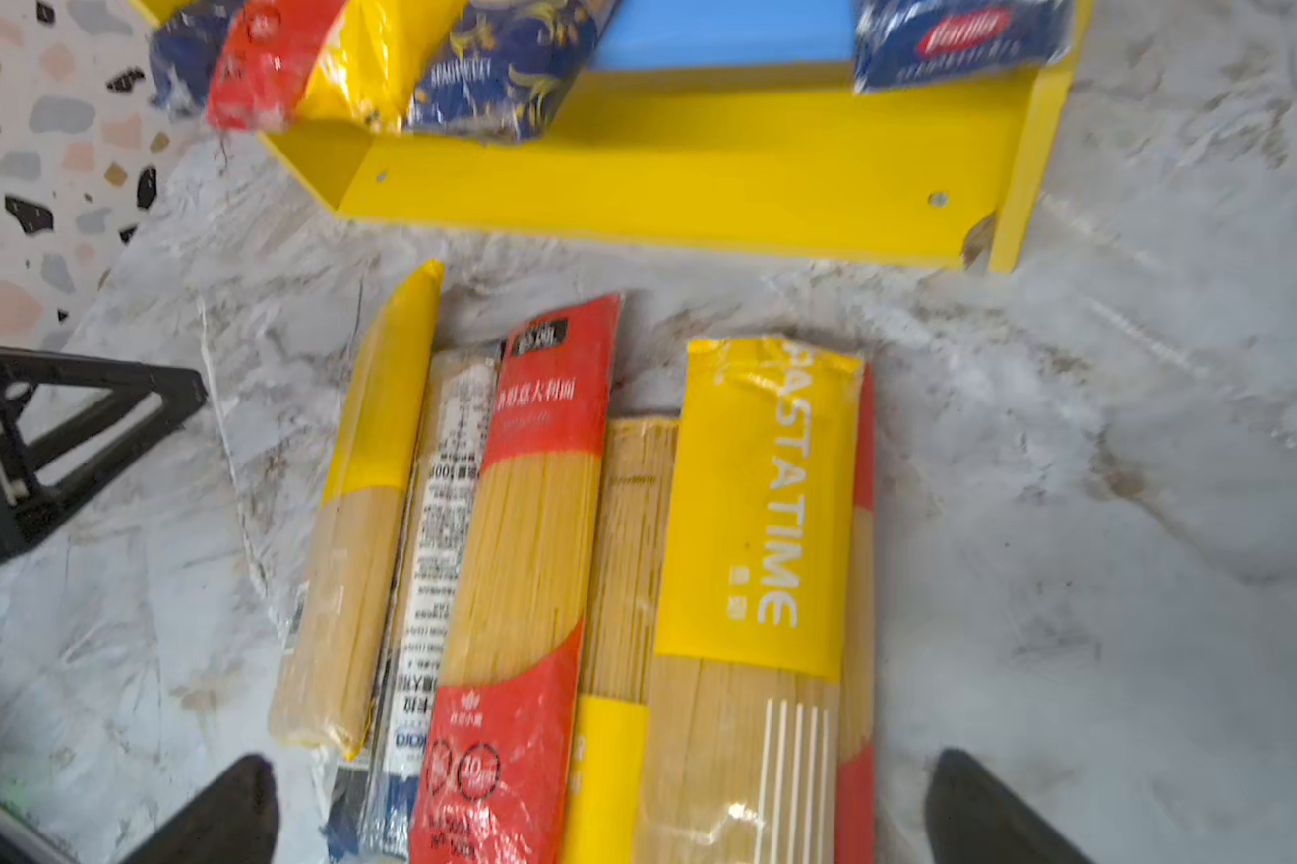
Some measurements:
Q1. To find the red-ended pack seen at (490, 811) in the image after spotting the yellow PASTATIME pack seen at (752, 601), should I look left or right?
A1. left

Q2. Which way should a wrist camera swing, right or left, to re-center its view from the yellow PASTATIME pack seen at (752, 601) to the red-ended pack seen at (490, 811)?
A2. left

